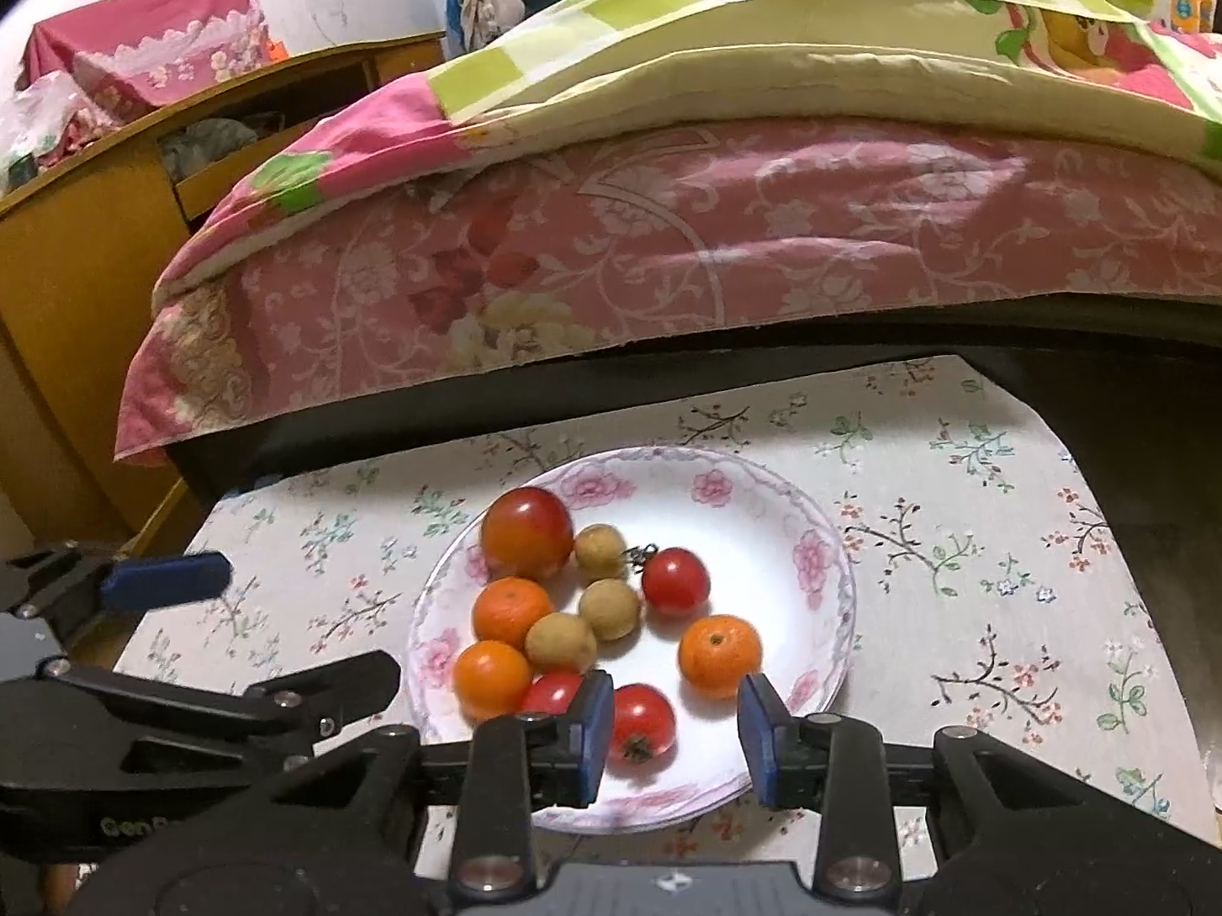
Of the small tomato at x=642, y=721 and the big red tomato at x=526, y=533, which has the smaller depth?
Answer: small tomato
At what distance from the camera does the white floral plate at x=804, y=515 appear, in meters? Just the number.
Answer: 0.264
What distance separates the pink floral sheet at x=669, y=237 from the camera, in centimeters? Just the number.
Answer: 29.7
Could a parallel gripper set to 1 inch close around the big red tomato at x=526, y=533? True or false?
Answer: False.
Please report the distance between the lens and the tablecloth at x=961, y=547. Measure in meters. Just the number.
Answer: 0.274
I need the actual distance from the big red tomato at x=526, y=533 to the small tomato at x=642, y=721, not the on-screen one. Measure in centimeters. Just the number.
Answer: 10.0
